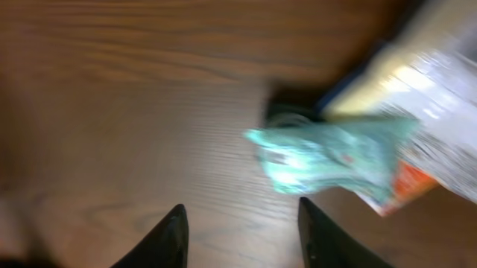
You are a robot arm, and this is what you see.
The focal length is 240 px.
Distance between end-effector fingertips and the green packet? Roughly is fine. 5 inches
